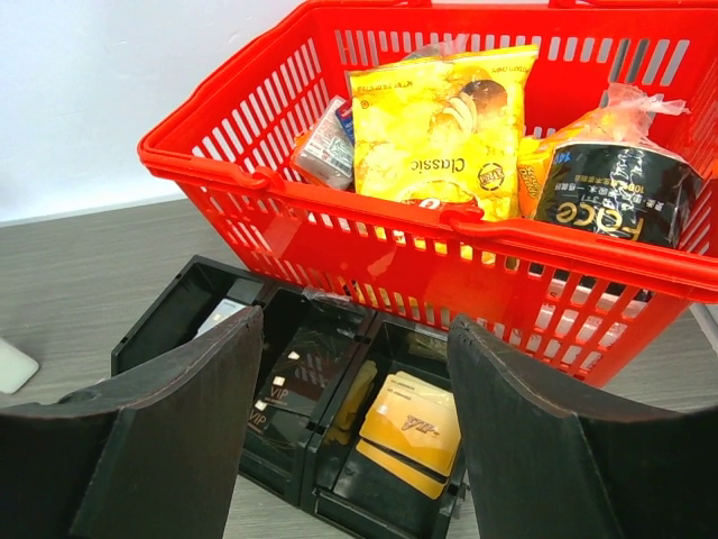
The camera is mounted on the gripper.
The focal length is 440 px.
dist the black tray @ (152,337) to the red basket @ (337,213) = 0.29m
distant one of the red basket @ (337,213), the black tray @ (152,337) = the black tray
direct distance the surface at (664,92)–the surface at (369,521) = 0.48m
